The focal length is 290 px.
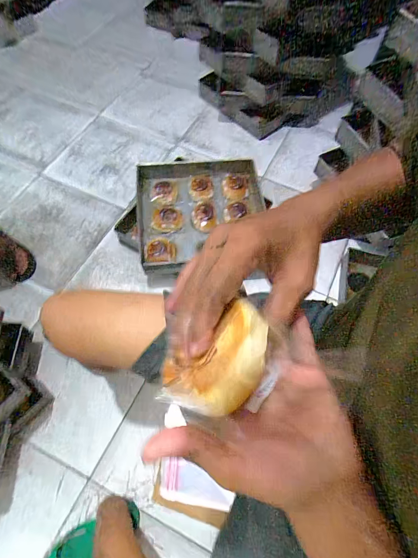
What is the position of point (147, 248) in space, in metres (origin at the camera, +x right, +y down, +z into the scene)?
(-0.195, -0.090, 0.942)

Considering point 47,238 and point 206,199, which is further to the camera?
point 47,238

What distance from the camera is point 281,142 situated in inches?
55.68

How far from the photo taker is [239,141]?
145.6 centimetres

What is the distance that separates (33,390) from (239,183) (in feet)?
3.129

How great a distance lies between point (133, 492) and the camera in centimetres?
70.3

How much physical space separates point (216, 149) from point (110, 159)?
49.1 centimetres

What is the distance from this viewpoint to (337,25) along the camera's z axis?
987mm

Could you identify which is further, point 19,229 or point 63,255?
point 19,229

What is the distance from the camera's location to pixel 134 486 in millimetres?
712

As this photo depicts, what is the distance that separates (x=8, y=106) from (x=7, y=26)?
1.064 meters

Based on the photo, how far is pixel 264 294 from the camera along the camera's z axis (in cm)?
22.9

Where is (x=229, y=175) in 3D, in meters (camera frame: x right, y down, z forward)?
(0.075, -0.365, 1.117)

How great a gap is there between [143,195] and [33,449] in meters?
0.877

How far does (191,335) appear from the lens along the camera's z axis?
21.6 cm

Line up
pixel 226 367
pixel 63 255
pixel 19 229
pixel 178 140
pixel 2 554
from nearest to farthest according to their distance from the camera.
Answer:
1. pixel 226 367
2. pixel 2 554
3. pixel 63 255
4. pixel 19 229
5. pixel 178 140

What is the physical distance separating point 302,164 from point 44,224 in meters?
1.131

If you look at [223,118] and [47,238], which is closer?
[47,238]

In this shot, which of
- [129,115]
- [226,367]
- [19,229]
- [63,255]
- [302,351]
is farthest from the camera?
[129,115]

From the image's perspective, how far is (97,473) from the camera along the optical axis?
71.9 centimetres

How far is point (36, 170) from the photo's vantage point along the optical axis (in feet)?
4.608

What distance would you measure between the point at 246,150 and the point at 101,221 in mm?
743

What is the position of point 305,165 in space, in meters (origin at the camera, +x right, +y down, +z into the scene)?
(0.432, -0.495, 1.378)
